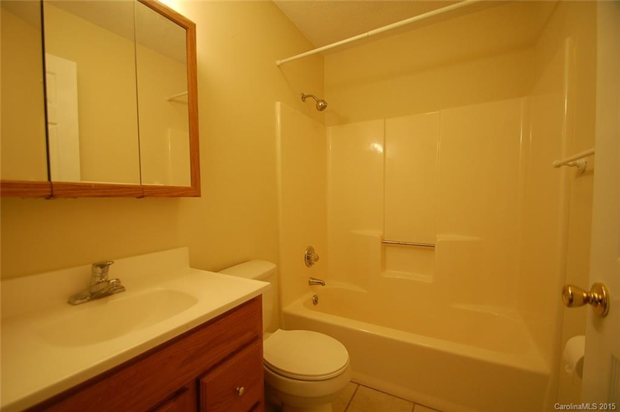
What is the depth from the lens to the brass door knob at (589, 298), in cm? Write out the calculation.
Edge pixels: (562, 299), (609, 299)
Actual size across the line of sight: about 9.7 cm
Size in the image = 609 - 562 = 47 px
Focal length: about 260 px
Distance from the camera = focal length * actual size / size in the image = 260 * 9.7 / 47 = 53.7 cm
